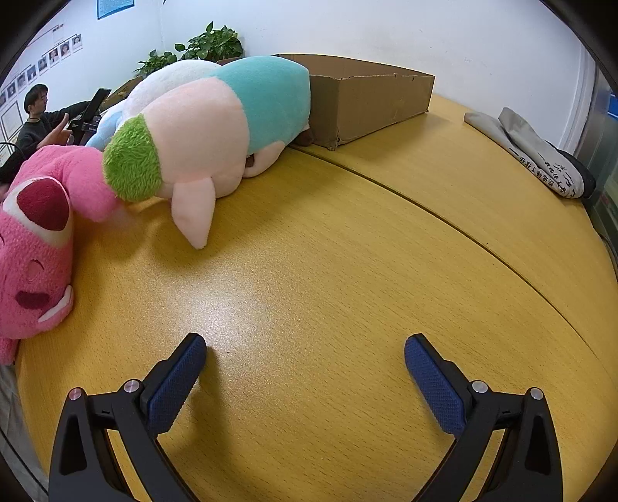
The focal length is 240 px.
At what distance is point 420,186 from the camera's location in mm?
198

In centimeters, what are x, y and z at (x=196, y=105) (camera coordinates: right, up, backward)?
(-6.8, 10.0, -11.2)

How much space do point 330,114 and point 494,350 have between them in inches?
9.46

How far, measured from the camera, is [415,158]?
0.232 m

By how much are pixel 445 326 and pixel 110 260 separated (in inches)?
9.64

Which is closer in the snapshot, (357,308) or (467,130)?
(357,308)

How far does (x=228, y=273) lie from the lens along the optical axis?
0.139m

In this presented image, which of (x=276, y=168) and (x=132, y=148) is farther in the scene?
(x=276, y=168)

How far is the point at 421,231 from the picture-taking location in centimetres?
16.2

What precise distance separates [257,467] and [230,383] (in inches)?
1.75

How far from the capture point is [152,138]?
103 millimetres

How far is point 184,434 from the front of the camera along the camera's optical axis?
8.3cm

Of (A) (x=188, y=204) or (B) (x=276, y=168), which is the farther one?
(B) (x=276, y=168)

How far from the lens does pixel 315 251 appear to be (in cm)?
14.9

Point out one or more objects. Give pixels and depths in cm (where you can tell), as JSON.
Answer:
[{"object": "pink plush", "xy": [35, 247]}, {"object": "cardboard box", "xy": [367, 97], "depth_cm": 21.0}, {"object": "seated person", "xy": [39, 116]}]

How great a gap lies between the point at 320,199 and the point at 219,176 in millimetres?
78

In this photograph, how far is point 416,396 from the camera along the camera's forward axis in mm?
96

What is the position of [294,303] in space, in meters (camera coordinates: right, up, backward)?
(-0.006, -0.020, -0.128)
